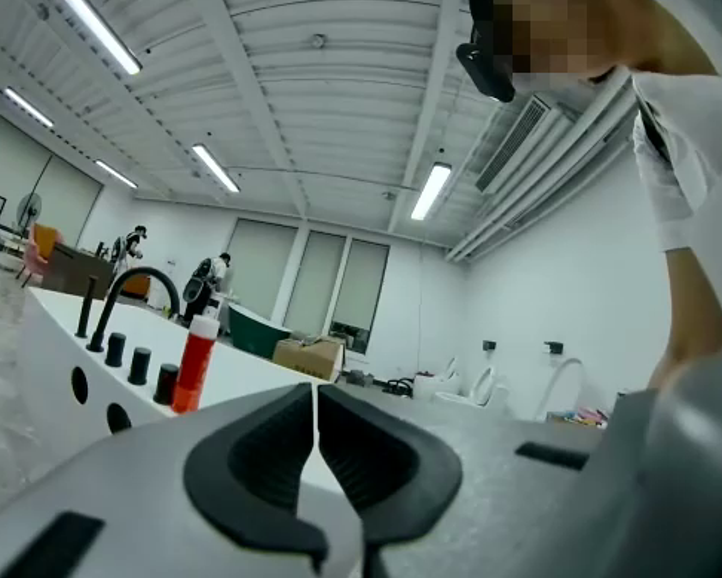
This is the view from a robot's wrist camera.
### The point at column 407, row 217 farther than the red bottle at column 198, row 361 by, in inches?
Estimated 140.7 inches.

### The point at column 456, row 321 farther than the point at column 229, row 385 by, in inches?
Estimated 141.5 inches.

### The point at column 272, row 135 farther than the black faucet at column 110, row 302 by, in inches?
Estimated 74.0 inches.

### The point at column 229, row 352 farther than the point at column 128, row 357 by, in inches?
Estimated 21.2 inches.

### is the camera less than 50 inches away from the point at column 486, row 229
No.

